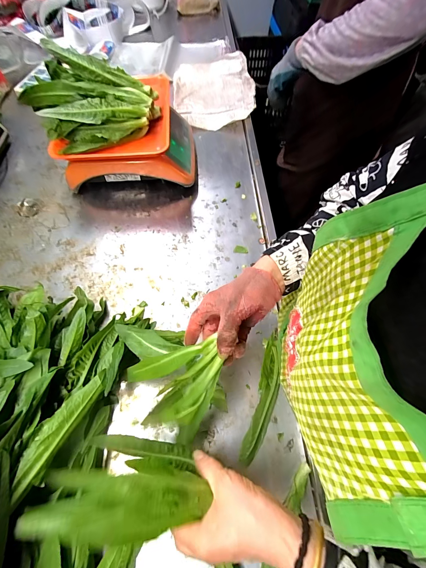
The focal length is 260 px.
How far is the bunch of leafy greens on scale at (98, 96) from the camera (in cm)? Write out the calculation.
Endpoints: (29, 86), (146, 134)
Physical size ≈ 23.8 cm
Size in pixels = √((146 − 29)² + (134 − 86)²) = 126 px
Distance from the camera = focal length × physical size ÷ size in pixels = 260 × 23.8 ÷ 126 = 49.1 cm
